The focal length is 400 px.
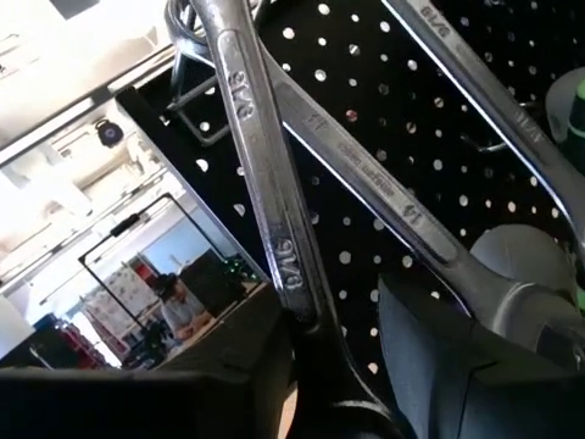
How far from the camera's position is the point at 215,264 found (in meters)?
3.21

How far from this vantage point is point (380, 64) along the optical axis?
20.9cm

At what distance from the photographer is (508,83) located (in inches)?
9.35

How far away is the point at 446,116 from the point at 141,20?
3147 millimetres

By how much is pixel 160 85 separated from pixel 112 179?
4.17 m

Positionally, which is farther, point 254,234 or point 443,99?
point 443,99

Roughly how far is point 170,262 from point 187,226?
342 millimetres

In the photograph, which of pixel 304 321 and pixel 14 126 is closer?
pixel 304 321

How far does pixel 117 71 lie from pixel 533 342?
11.381 ft

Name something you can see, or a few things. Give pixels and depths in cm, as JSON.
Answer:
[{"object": "silver wrench", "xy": [260, 159], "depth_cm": 8.7}]

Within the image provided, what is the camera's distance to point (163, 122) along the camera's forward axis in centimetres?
15.9

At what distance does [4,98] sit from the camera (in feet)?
9.57

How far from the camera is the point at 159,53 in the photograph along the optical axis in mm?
2896

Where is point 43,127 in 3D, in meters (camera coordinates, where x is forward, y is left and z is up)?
(2.526, 1.573, 0.581)

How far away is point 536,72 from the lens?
241 mm

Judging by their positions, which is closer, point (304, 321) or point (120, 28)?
point (304, 321)

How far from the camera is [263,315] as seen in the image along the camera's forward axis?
0.08 metres

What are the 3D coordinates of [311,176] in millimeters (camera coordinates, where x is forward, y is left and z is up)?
(190, -9, 21)
